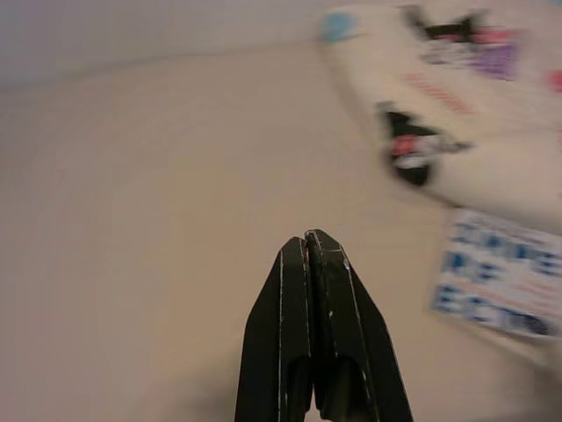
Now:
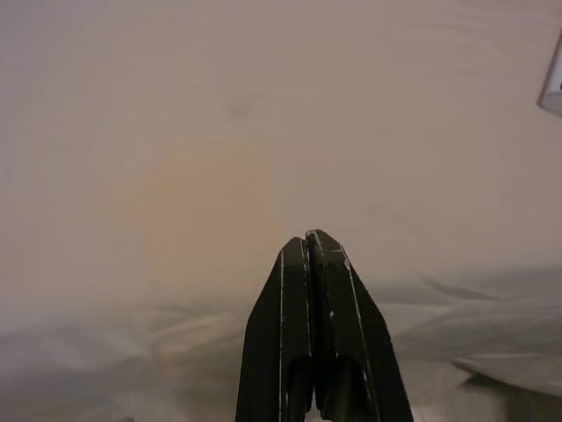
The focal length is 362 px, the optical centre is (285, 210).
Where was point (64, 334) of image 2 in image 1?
out of view
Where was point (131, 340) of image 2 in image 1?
out of view
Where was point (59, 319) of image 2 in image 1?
out of view
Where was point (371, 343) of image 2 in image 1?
on the gripper
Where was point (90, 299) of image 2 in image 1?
out of view
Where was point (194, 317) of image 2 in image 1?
out of view
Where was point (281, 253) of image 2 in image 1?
on the gripper
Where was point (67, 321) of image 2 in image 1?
out of view
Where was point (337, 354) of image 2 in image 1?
on the gripper
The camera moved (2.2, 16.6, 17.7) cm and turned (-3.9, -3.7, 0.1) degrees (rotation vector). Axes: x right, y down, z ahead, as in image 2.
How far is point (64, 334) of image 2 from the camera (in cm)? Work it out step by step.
Same point in image 1: out of view, so can't triangulate
Estimated depth ≈ 21.8 cm
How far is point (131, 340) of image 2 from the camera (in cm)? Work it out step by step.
Same point in image 1: out of view, so can't triangulate
Estimated depth ≈ 22.0 cm
